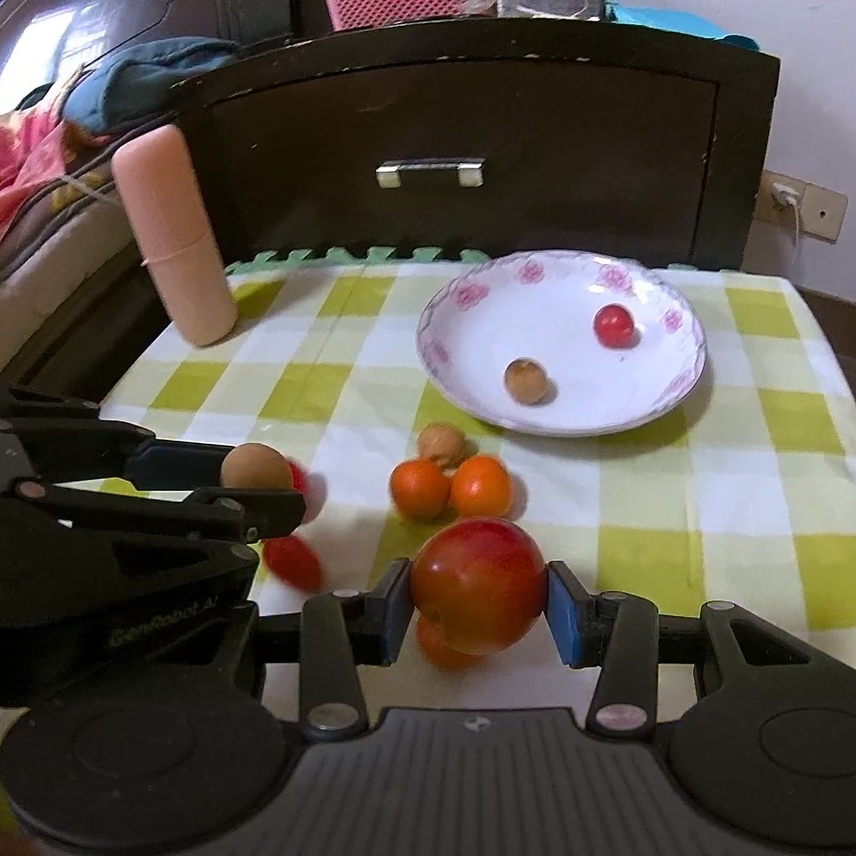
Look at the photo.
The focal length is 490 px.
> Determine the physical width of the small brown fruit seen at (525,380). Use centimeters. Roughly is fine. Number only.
3
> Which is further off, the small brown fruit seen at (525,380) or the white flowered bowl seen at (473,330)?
white flowered bowl
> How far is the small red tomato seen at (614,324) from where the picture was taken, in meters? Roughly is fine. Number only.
0.31
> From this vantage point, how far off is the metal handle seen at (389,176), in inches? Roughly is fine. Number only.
15
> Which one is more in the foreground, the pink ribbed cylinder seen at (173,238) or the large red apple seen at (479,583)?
large red apple
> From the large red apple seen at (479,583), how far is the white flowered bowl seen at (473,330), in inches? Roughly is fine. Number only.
10
